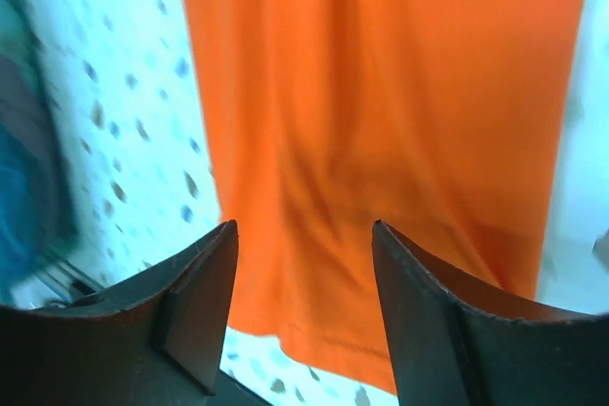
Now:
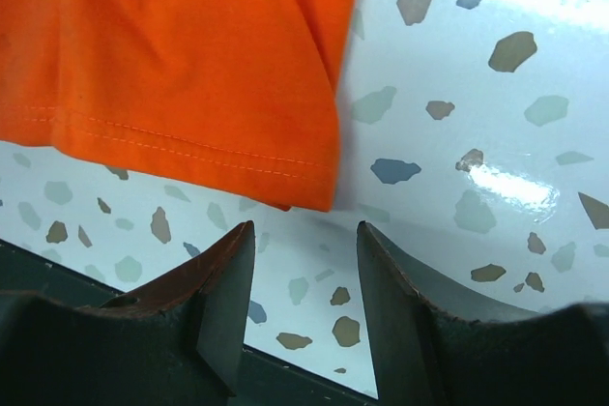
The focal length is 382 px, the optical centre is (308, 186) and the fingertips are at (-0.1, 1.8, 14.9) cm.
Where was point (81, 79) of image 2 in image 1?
[300, 305]
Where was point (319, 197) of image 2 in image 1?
out of view
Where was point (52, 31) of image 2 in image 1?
[275, 259]
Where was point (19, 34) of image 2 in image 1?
[253, 257]
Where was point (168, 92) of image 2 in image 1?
[366, 310]
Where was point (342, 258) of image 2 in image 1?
out of view
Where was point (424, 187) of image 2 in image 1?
out of view
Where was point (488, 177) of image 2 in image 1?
out of view
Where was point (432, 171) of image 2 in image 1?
out of view
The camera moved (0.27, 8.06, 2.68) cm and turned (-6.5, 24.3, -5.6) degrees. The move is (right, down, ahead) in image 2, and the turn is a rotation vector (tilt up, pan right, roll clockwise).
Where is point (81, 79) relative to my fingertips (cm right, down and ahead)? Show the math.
Match in image 1: (300, 305)
Lens distortion: small
Without the rotation = (300, 305) rotated by (6.5, -24.3, 5.6) degrees = (118, 259)
Shift in y = 259 - 79 = 180 px
Pixels from centre = 259 - 186 = 73 px
Depth = (focal length · move down - pixels from centre · move ahead) / shift = (382 · 8.06 - 73 · 2.68) / 180 = (3078.92 - 195.64) / 180 = 2883.28 / 180 = 16.0 cm
Right of the camera = (x - centre x) · depth / focal length = (81 - 308) · 16.0 / 382 = -9.5 cm
Down from the camera = (y - centre y) · depth / focal length = (79 - 186) · 16.0 / 382 = -4.5 cm
Offset = (right, down, depth) - fingertips = (-9.5, -4.5, 16.0) - (-0.1, 1.8, 14.9) = (-9.4, -6.3, 1.1) cm
Would closing now pinch that exact spot? no
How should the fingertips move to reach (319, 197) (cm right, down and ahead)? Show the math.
Match in image 1: out of view, so can't triangulate
Depth ≈ 15.7 cm
Right of the camera = (x - centre x) · depth / focal length = (319 - 308) · 15.7 / 382 = 0.5 cm
Down from the camera = (y - centre y) · depth / focal length = (197 - 186) · 15.7 / 382 = 0.5 cm
Offset = (right, down, depth) - fingertips = (0.5, 0.5, 15.7) - (-0.1, 1.8, 14.9) = (0.6, -1.3, 0.8) cm
Would closing now pinch that exact spot? no
